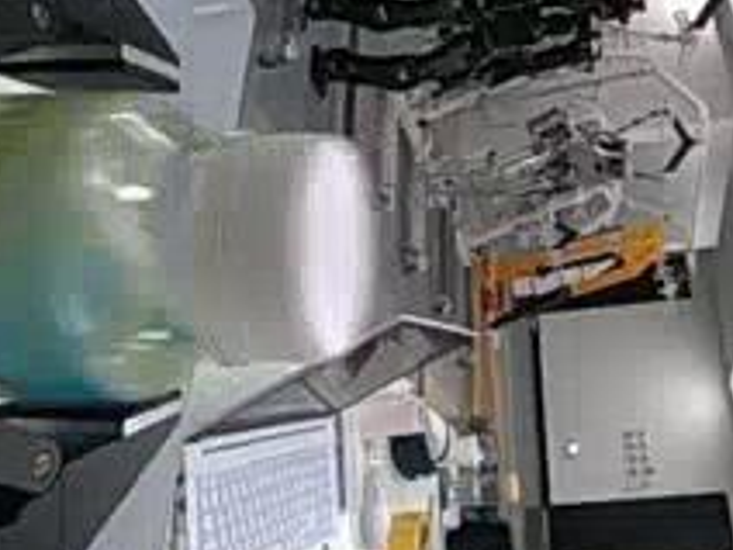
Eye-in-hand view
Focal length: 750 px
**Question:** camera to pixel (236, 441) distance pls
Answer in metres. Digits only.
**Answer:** 0.82

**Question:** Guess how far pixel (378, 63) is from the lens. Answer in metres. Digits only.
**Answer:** 3.12

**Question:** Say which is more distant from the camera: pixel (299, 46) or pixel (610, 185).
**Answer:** pixel (610, 185)

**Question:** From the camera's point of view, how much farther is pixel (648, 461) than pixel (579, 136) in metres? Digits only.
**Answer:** 4.81

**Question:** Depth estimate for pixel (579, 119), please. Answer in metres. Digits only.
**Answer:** 4.13

